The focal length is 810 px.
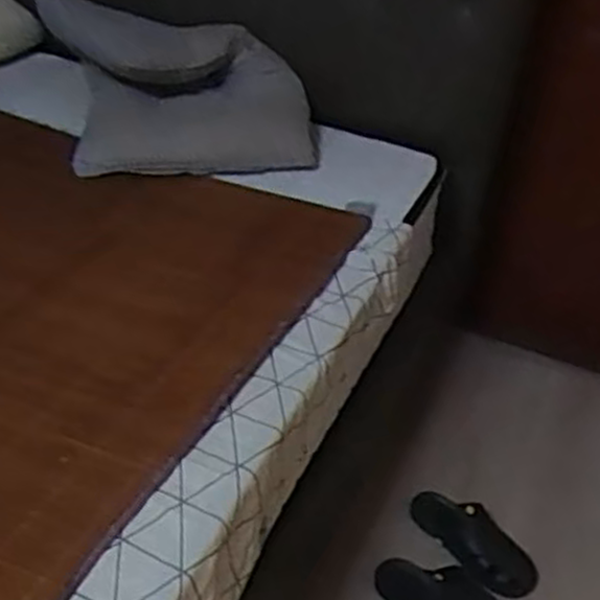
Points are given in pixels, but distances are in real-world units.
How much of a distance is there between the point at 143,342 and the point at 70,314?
0.118 meters

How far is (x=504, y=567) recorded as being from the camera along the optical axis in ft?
4.377

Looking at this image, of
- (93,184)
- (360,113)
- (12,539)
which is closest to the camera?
(12,539)

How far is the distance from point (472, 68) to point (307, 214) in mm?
649

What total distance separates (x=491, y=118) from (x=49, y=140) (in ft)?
3.017

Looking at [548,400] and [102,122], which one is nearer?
[102,122]

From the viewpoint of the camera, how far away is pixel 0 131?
4.521 ft

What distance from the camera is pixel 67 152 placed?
4.479 ft

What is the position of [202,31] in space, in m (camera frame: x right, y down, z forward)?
(-0.158, -0.435, 1.349)

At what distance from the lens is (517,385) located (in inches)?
67.96

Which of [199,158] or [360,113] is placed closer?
[199,158]

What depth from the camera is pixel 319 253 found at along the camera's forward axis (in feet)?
3.824

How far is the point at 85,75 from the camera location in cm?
143.9

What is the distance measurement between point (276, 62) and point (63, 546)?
3.066 feet

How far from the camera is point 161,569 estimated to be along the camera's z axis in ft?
2.503

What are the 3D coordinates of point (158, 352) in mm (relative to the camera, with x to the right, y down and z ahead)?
(-168, 63, 964)

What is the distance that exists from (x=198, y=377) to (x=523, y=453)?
890 mm

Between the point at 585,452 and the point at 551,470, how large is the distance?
8.5cm

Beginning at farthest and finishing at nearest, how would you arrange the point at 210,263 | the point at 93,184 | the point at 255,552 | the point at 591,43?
1. the point at 591,43
2. the point at 93,184
3. the point at 210,263
4. the point at 255,552

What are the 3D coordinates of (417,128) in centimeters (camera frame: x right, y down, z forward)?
(26.0, -37.9, 181.0)

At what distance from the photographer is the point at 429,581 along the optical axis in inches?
50.61

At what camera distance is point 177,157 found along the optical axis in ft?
4.345
